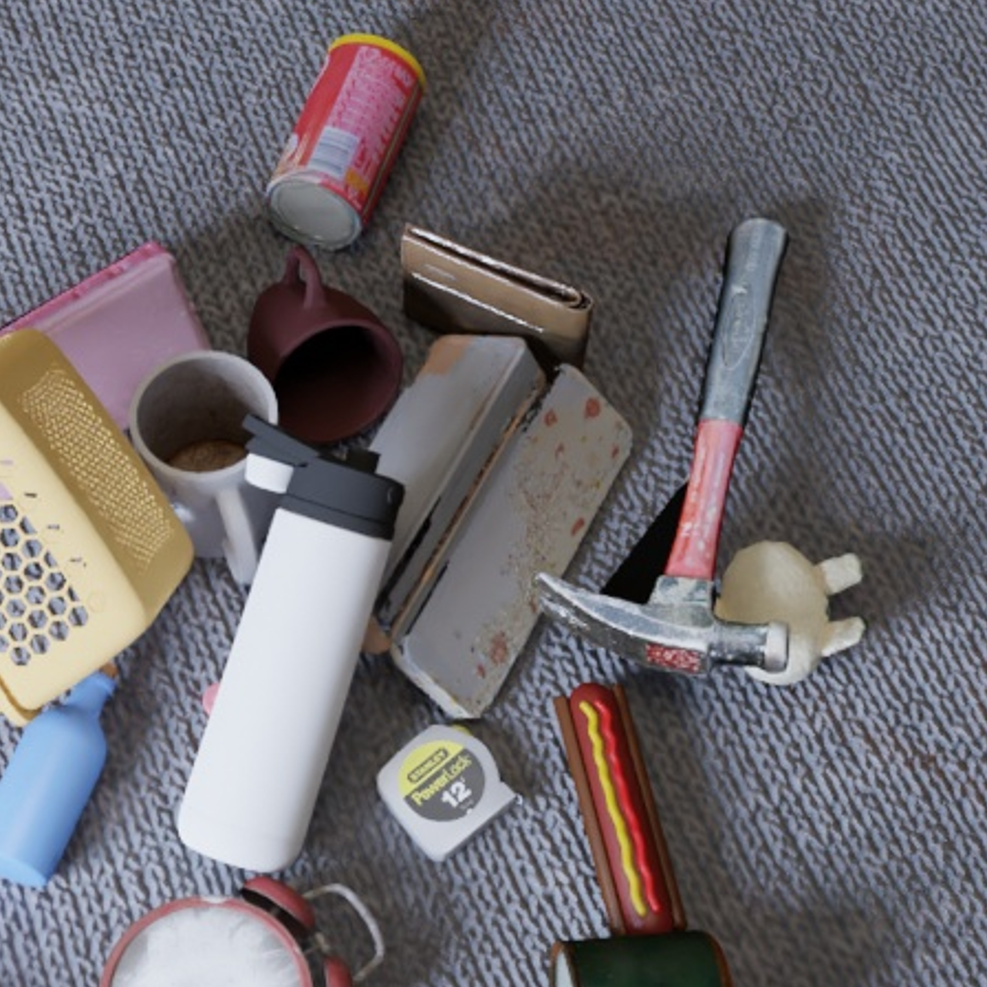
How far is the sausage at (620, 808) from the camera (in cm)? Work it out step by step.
Edges: (586, 683), (649, 932)
True size across the view ~ 14.0 cm
Size in the image = sqrt((649 - 586)**2 + (932 - 683)**2) = 257 px
Focal length ~ 2020 px
Distance = focal length * true size / size in the image = 2020 * 14.0 / 257 = 110.0 cm
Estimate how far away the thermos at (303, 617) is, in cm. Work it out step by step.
Edges: (326, 454), (250, 871)
True size across the view ~ 22.8 cm
Size in the image = sqrt((326 - 250)**2 + (871 - 454)**2) = 424 px
Distance = focal length * true size / size in the image = 2020 * 22.8 / 424 = 108.6 cm
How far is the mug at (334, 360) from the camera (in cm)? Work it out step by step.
Edges: (255, 299), (382, 418)
True size across the view ~ 10.3 cm
Size in the image = sqrt((382 - 255)**2 + (418 - 299)**2) = 174 px
Distance = focal length * true size / size in the image = 2020 * 10.3 / 174 = 119.6 cm
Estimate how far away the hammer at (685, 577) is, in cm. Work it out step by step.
Edges: (751, 218), (757, 676)
True size across the view ~ 26.6 cm
Size in the image = sqrt((757 - 751)**2 + (676 - 218)**2) = 458 px
Distance = focal length * true size / size in the image = 2020 * 26.6 / 458 = 117.3 cm
